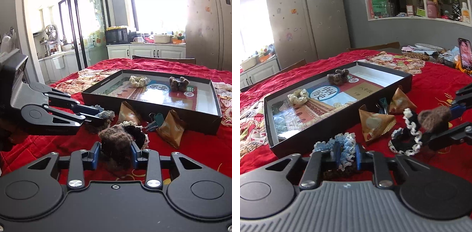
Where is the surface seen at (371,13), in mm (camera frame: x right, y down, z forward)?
(189, -1078, 1100)

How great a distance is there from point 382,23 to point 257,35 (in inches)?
71.40

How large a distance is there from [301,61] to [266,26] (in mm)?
1579

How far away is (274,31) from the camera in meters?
0.959

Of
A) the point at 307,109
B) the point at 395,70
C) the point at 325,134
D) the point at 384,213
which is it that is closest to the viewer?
the point at 384,213

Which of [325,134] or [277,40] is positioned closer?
[325,134]

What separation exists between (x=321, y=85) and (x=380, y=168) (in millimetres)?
331

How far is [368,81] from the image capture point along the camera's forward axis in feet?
1.163

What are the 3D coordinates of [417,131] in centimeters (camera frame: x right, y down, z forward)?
(7.3, 1.9, 14.6)

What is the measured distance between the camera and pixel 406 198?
0.048 metres

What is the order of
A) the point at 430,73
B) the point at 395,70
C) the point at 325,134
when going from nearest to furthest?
the point at 325,134, the point at 395,70, the point at 430,73

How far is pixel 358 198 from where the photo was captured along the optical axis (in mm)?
49

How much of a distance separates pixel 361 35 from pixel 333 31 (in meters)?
0.343

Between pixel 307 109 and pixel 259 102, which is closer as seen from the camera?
pixel 307 109

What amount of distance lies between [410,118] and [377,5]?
1.407 m

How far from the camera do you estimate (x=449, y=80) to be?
0.334 meters

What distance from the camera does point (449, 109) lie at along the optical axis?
12.9cm

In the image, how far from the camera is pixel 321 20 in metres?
1.190

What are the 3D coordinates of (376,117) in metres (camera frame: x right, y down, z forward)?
(0.029, 0.002, 0.188)

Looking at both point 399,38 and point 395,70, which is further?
point 399,38

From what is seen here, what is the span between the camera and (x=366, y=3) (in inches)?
41.76

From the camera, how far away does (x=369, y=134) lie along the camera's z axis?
7.39 inches

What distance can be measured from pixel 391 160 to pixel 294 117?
228 millimetres
